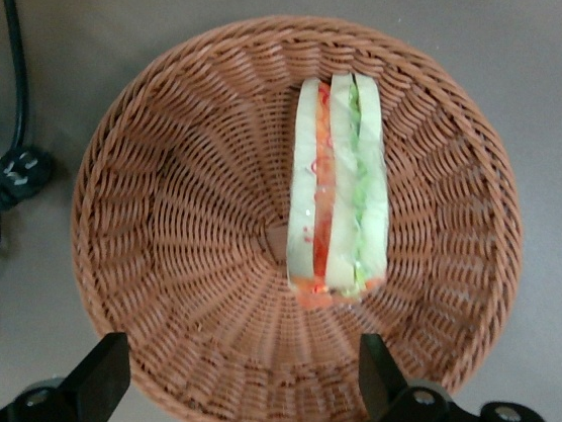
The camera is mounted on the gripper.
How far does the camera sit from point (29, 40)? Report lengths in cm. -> 30.0 centimeters
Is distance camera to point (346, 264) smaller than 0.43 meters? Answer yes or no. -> Yes
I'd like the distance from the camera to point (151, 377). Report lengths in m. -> 0.282 meters
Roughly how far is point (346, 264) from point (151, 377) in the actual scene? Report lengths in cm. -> 18.7 centimeters
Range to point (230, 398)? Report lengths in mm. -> 294 millimeters
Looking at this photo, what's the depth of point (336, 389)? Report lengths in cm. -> 29.9 centimeters
